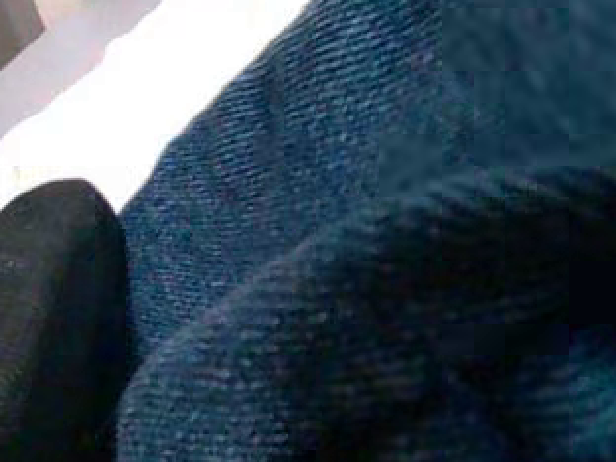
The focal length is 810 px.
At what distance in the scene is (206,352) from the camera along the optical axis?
0.063 m

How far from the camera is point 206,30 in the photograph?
57.8 cm

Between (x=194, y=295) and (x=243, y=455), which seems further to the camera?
(x=194, y=295)

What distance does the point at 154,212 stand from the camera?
0.314ft

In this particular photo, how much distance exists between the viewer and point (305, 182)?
81 millimetres

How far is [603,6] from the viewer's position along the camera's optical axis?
0.065 meters

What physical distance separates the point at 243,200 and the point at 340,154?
0.047ft

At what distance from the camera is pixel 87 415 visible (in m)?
0.069

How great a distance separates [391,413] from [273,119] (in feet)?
0.122

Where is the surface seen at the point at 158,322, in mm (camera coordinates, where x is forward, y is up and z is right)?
(86, -10, -16)

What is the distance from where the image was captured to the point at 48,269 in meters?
0.074

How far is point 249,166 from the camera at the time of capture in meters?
0.088

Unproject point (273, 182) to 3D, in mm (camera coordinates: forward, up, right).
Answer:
(84, 5, -4)

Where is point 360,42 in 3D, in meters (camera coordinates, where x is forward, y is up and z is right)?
(0.078, 0.018, 0.005)

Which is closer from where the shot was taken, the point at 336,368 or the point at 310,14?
the point at 336,368

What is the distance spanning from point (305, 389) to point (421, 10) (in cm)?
3.6

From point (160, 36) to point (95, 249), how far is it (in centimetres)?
52.9

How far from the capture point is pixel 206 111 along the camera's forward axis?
96 millimetres

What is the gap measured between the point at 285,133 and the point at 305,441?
3.5cm

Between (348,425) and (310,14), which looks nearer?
(348,425)

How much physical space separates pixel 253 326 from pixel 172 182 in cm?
3.9
